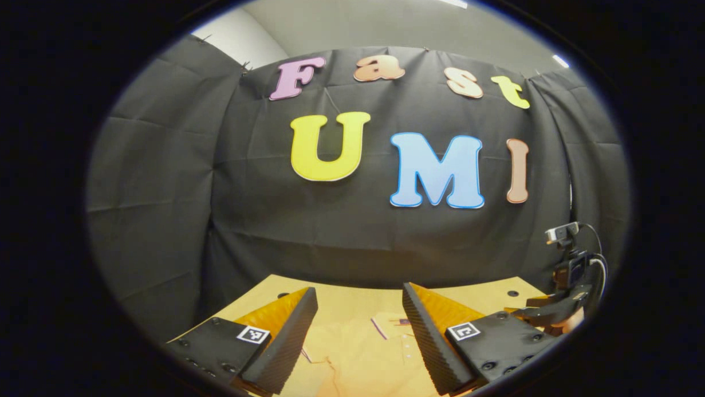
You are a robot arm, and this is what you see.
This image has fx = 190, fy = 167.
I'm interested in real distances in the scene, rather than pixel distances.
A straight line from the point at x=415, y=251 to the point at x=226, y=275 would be 1026 mm long.
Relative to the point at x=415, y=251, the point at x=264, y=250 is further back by 115 mm.
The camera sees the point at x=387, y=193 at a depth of 692 mm.
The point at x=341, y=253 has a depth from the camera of 697 mm.
